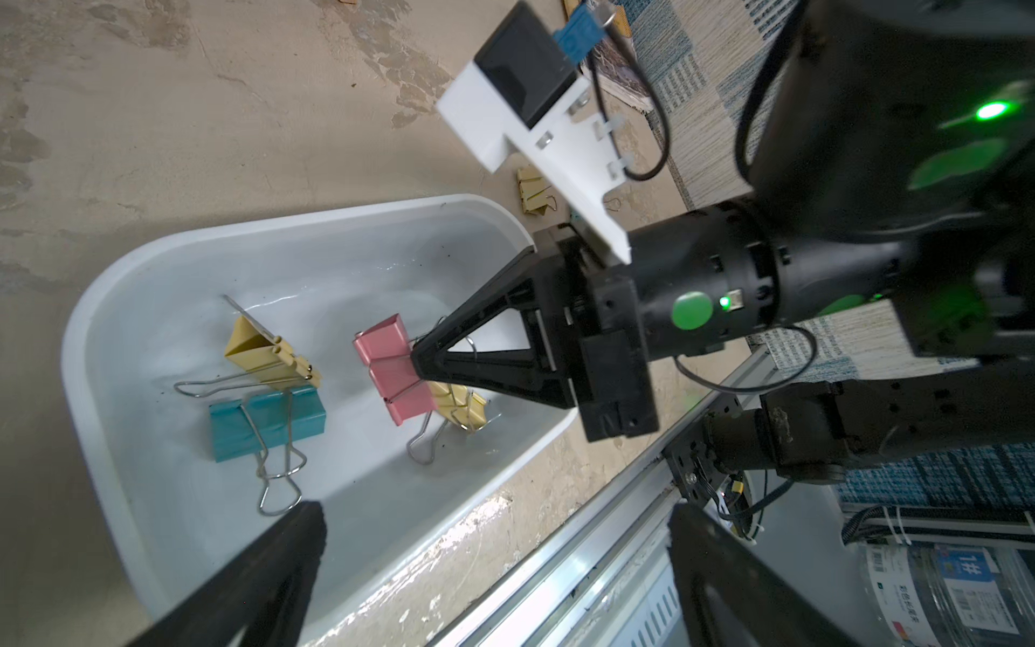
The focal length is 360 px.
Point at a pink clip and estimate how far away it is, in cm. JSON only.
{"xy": [383, 342], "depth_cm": 17.5}
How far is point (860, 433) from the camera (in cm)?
32.0
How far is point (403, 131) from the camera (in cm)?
33.8
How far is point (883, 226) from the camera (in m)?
0.101
